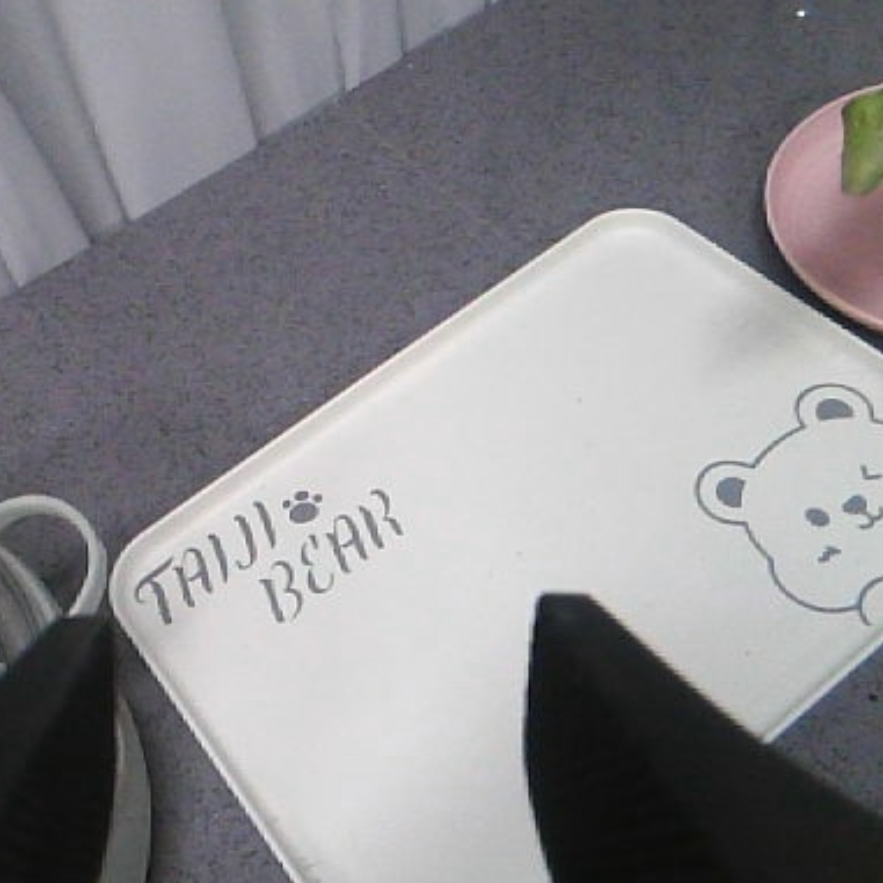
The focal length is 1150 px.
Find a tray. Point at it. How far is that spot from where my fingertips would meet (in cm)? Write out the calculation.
Where the fingertips would meet: at (317, 678), depth ~ 12.0 cm
Tray: at (643, 429), depth ~ 58.8 cm
Forward = object depth - fingertip depth = 58.8 - 12.0 = 46.8 cm
Right of the fingertips ~ 16.7 cm
Down from the fingertips ~ -1.1 cm
Straight-line distance = sqrt(forward**2 + right**2 + down**2) = sqrt(46.8**2 + 16.7**2 + (-1.1)**2) = 49.7 cm
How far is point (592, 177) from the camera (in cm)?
70.9
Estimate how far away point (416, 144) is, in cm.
76.0
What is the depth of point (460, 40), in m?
0.819
